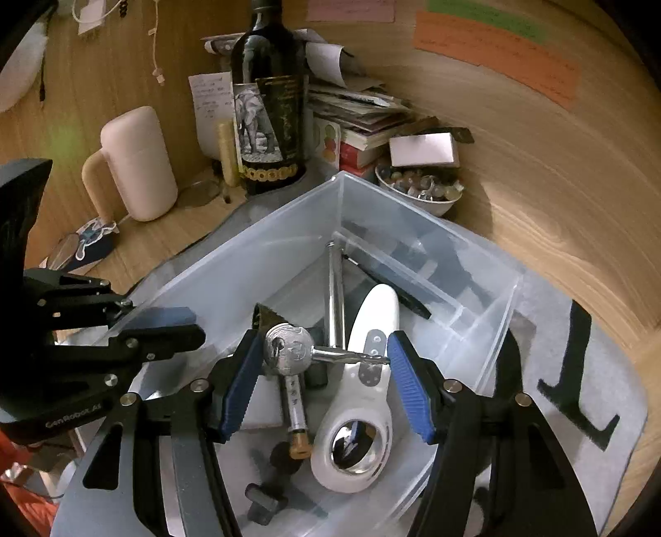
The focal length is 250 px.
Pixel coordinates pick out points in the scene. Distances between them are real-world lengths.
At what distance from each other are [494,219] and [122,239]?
1.688 ft

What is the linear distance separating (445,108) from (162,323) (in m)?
0.36

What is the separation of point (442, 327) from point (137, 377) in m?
0.26

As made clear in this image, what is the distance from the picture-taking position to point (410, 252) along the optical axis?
198 millimetres

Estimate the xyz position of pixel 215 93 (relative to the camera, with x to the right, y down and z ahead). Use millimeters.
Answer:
(-151, -252, 265)

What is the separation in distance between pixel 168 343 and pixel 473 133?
0.37 metres

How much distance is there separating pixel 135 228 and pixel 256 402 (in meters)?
0.31

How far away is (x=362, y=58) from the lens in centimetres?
26.1

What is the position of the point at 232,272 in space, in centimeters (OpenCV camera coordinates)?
(-5.9, -0.1, 16.0)

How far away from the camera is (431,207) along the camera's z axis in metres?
0.25

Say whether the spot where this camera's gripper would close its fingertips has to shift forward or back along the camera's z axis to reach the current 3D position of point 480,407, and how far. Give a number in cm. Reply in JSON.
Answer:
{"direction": "back", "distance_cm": 7.0}

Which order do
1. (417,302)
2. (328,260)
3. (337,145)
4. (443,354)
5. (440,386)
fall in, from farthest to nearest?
1. (337,145)
2. (328,260)
3. (417,302)
4. (443,354)
5. (440,386)

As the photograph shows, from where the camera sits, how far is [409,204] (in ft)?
0.57

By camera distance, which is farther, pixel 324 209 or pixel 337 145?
pixel 337 145

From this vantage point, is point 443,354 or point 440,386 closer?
point 440,386

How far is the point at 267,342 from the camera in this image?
0.380 ft

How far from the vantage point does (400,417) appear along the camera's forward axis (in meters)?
0.15

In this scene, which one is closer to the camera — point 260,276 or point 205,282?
point 205,282

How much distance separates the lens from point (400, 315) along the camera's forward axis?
202 millimetres

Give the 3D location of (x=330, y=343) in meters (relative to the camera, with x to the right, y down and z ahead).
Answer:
(0.005, 0.047, 0.170)

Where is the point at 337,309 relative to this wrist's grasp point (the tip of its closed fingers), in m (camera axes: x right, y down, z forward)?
(0.009, -0.011, 0.058)

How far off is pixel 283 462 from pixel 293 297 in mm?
129

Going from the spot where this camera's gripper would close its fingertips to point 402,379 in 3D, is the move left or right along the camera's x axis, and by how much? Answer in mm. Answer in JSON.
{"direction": "right", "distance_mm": 31}

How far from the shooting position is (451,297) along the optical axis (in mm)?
190

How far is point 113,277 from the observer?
230 millimetres

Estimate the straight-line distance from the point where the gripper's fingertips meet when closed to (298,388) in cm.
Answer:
3.3

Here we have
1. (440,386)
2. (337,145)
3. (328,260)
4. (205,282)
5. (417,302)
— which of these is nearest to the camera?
(440,386)
